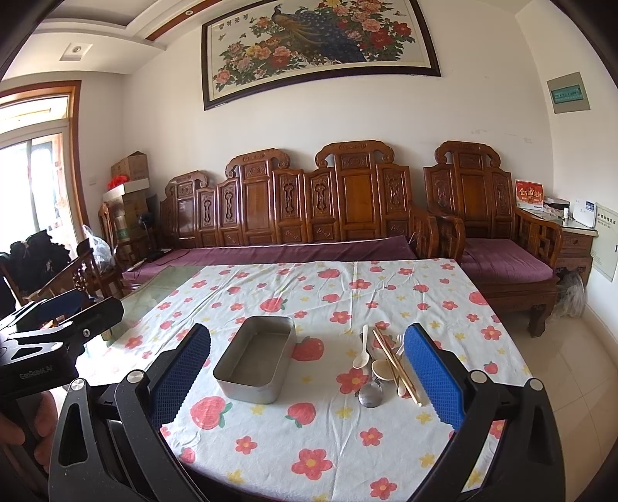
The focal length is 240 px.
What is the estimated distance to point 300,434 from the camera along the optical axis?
304 millimetres

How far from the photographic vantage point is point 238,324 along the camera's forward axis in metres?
0.609

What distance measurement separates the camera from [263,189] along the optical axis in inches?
63.79

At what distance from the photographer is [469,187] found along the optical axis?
49.13 inches

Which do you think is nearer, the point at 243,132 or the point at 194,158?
the point at 243,132

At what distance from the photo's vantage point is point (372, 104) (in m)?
1.295

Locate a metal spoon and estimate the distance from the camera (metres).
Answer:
(370, 394), 0.356 metres

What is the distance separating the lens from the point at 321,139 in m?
1.474

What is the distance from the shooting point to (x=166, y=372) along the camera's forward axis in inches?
2.87

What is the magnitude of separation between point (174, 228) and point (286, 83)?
1525mm

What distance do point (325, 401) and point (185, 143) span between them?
213.3 centimetres

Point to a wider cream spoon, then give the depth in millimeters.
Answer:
(380, 368), 386 millimeters

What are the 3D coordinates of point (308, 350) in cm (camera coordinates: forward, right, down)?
(49.5, 0.1, 19.7)

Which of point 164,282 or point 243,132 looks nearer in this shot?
point 164,282

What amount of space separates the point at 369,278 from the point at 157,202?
213.1 centimetres

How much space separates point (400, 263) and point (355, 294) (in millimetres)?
265

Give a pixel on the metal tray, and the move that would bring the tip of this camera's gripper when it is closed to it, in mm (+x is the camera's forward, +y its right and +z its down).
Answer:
(253, 361), offset (348, -120, 183)

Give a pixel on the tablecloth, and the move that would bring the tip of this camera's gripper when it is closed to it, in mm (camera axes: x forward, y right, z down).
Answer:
[320,436], offset (168, 19, 238)

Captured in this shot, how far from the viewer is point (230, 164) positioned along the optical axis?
5.389 feet

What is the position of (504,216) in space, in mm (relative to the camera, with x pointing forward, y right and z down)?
(1189, 1336, -298)

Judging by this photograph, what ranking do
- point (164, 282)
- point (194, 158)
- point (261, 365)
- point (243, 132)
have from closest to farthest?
1. point (261, 365)
2. point (164, 282)
3. point (243, 132)
4. point (194, 158)
